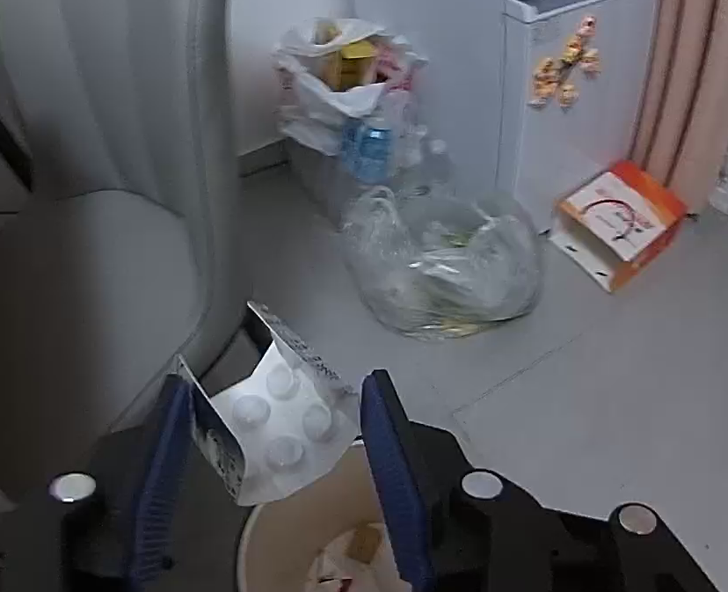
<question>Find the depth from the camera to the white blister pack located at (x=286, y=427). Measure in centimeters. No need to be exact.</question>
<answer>13 cm.</answer>
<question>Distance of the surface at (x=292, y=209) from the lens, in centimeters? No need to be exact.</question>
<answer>129 cm.</answer>
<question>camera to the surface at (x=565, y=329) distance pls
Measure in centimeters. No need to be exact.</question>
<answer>104 cm.</answer>
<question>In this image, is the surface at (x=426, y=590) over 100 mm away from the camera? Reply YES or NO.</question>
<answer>NO.</answer>
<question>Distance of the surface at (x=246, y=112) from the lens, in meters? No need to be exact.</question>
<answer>1.22 m.</answer>
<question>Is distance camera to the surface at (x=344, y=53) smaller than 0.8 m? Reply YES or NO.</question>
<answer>NO.</answer>
